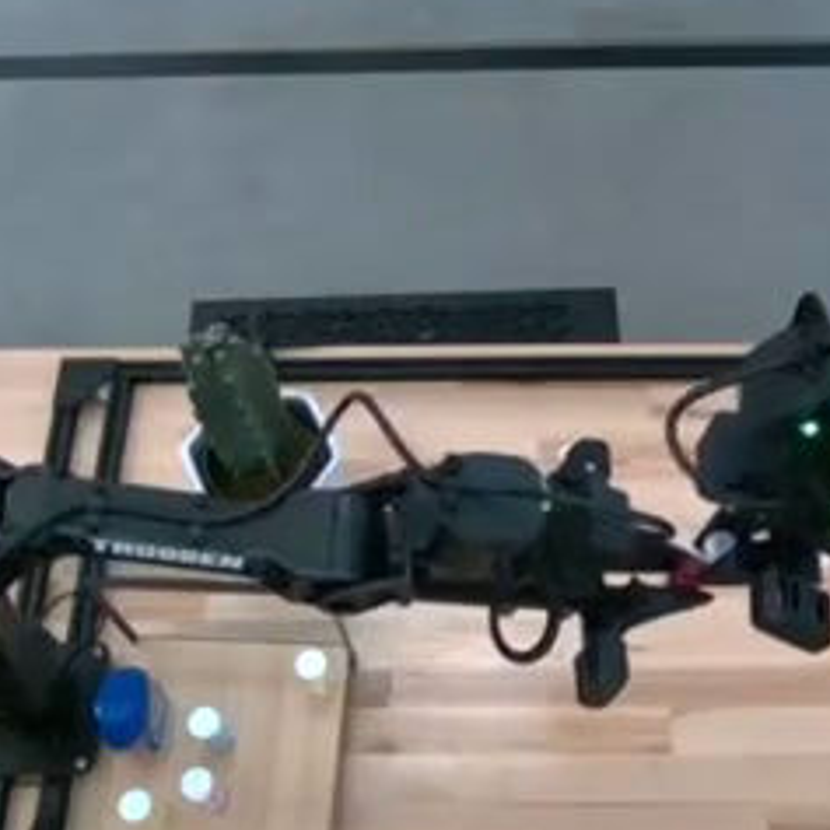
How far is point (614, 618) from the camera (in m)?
0.74
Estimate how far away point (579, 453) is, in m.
0.79
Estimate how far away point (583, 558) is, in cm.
70.2
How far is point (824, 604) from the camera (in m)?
0.66
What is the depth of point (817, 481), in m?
0.65
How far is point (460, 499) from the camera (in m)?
0.65
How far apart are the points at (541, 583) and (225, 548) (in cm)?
20.2
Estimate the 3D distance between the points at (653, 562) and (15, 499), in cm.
41.4
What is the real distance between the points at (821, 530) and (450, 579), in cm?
23.4
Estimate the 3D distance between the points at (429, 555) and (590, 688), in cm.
13.4
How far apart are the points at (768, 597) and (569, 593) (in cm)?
14.5
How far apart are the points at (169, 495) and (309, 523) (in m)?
0.09
